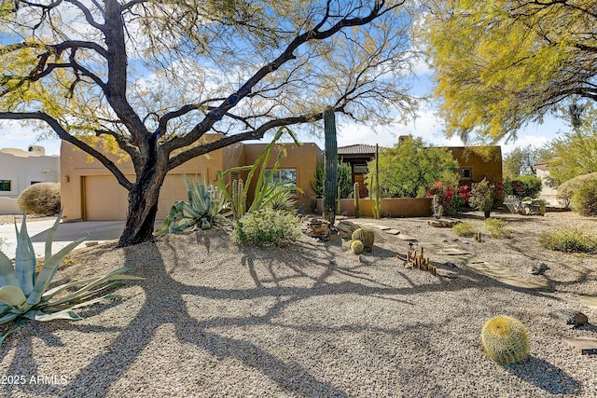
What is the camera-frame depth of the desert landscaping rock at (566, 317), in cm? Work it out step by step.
Edge pixels: (549, 314), (588, 320)
Real size across the line of sight ~ 33.7 cm
Size in pixels = sqrt((588 - 549)**2 + (320 - 314)**2) = 39 px
Focal length ~ 330 px
Depth = focal length * real size / size in pixels = 330 * 33.7 / 39 = 285.2 cm
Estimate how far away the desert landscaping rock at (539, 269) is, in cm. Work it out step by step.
Edge pixels: (531, 274), (547, 265)
Real size across the line of sight ~ 24.9 cm
Size in pixels = sqrt((547 - 531)**2 + (274 - 265)**2) = 18 px
Depth = focal length * real size / size in pixels = 330 * 24.9 / 18 = 456.5 cm
